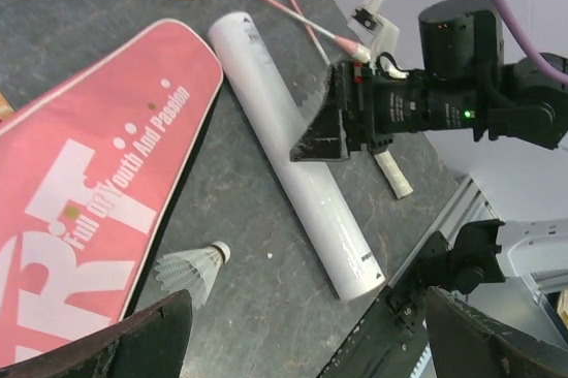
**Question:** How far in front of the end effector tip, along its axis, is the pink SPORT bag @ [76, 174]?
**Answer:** The pink SPORT bag @ [76, 174]: 20.9 centimetres.

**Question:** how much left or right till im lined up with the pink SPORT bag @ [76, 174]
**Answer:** 21.9 centimetres to the left or so.

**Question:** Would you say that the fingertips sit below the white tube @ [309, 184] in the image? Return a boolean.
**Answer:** True.

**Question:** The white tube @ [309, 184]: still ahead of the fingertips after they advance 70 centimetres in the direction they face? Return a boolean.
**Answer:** false

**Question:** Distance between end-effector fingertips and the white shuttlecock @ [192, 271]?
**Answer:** The fingertips are 28.7 centimetres from the white shuttlecock @ [192, 271].

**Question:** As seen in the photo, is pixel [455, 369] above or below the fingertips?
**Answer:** In the photo, pixel [455, 369] is below the fingertips.

